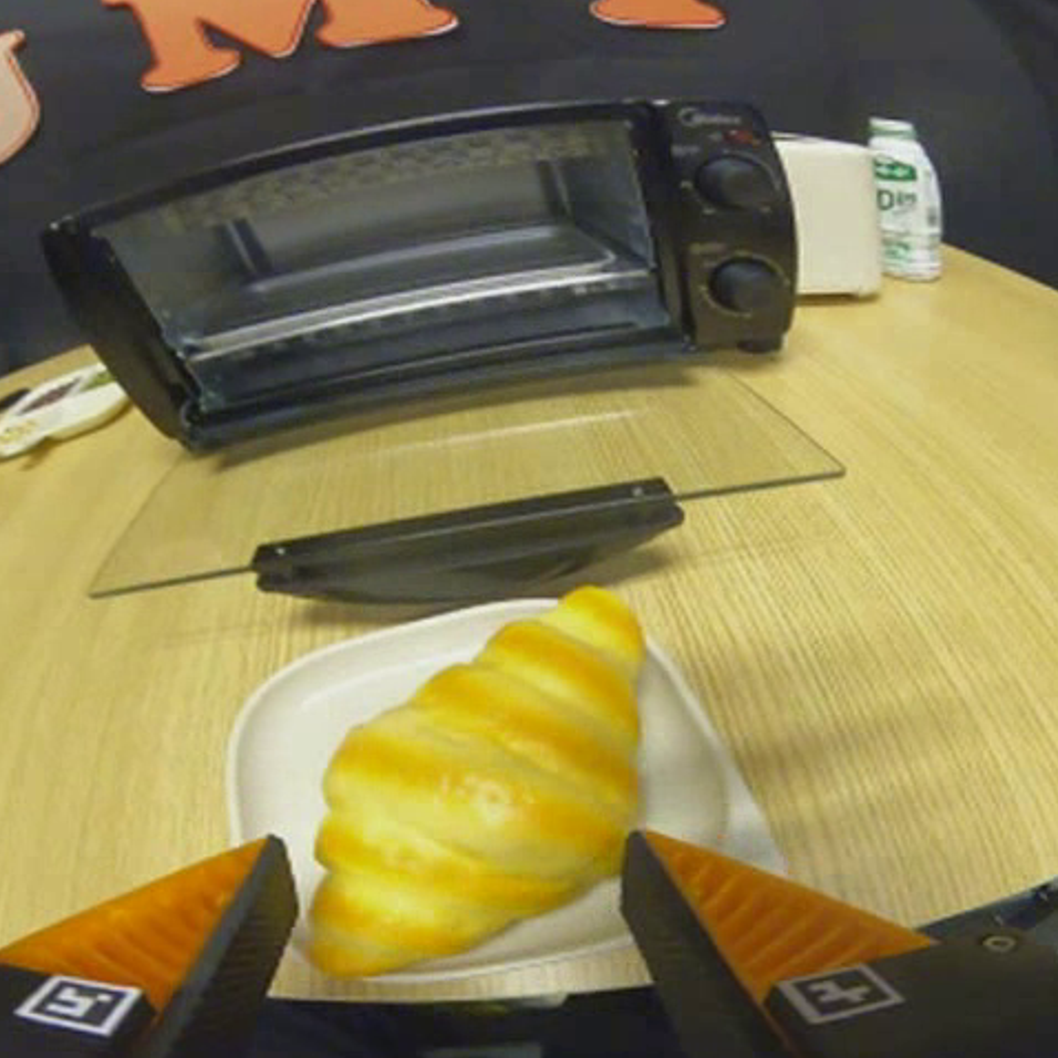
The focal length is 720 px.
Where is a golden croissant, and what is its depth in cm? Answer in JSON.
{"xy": [481, 789], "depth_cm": 15.3}
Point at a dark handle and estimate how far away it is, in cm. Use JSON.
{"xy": [465, 543], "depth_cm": 23.7}
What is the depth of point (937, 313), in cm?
37.9
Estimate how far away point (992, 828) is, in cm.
15.2
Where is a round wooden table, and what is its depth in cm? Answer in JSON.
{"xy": [1010, 552], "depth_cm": 21.8}
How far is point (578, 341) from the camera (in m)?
0.353
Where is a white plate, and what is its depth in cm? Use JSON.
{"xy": [302, 727], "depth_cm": 23.6}
